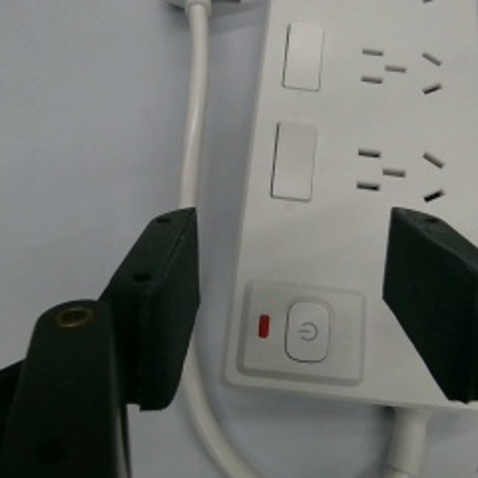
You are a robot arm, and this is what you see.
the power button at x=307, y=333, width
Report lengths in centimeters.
1.3 centimeters
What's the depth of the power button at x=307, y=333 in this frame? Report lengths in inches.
5.2 inches
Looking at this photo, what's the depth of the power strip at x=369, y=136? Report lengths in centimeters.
15.5 centimeters
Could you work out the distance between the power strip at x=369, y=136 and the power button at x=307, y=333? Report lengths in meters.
0.074 meters
